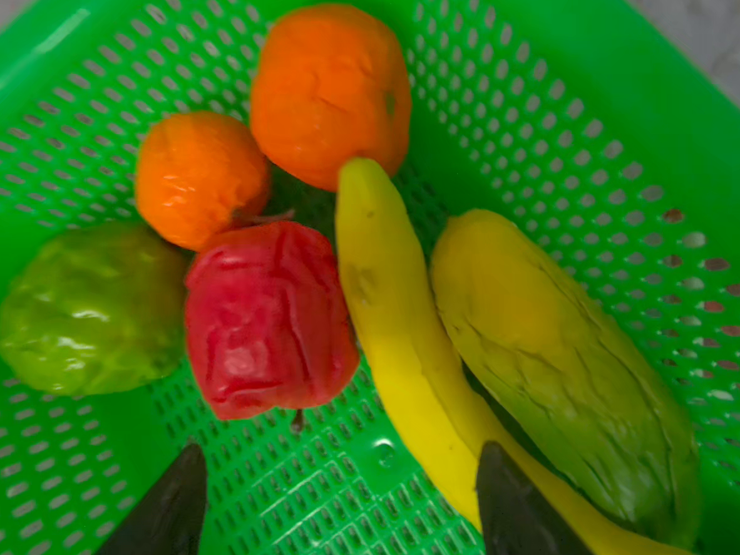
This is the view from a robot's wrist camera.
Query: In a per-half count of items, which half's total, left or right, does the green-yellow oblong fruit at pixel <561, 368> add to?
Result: right
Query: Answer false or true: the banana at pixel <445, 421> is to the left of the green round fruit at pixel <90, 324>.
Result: false
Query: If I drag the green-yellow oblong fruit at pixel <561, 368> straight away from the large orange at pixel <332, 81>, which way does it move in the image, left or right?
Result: right
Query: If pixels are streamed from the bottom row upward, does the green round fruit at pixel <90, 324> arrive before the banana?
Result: no
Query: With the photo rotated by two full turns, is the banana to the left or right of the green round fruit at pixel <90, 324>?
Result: right
